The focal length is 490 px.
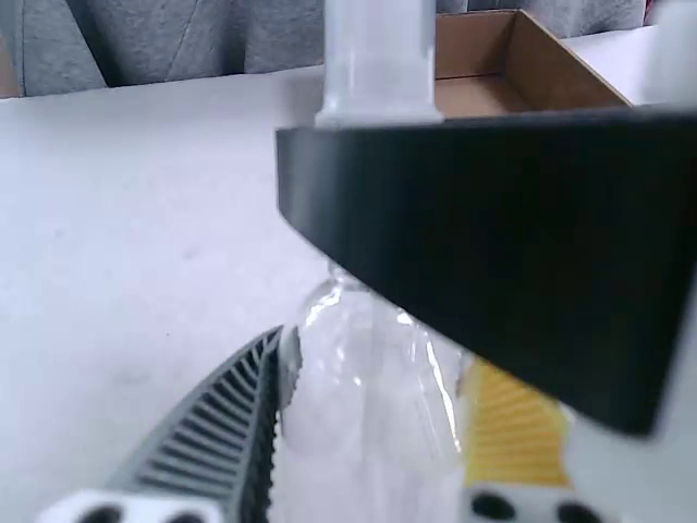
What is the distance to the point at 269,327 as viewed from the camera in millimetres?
242

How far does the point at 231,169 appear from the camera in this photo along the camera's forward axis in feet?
1.17

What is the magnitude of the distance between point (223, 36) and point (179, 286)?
266mm

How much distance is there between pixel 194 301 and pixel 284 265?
5.2 centimetres

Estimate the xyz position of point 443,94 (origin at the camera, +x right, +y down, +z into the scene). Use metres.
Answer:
(0.084, -0.153, 0.442)

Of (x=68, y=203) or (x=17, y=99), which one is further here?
(x=17, y=99)

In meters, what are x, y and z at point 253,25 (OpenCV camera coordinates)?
(-0.083, -0.205, 0.423)

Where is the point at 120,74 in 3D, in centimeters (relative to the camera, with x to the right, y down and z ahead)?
(-21.2, -17.6, 45.5)

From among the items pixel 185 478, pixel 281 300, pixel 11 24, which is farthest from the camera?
pixel 11 24

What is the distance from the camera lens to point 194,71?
448 millimetres

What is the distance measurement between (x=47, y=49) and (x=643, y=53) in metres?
0.54

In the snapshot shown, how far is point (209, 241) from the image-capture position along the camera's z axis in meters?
0.30

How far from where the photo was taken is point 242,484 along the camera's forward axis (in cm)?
7.6

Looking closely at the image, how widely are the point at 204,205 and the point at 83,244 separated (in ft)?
0.25

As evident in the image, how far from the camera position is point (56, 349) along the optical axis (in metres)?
0.24

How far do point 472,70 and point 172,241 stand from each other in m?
0.32

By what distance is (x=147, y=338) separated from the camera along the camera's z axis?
0.790ft

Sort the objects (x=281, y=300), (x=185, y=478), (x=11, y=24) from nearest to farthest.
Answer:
(x=185, y=478), (x=281, y=300), (x=11, y=24)

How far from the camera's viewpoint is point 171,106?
427mm

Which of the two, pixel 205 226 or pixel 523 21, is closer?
pixel 205 226

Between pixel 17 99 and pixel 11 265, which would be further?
pixel 17 99

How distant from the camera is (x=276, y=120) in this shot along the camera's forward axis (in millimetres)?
403

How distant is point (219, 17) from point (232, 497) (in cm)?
42.8
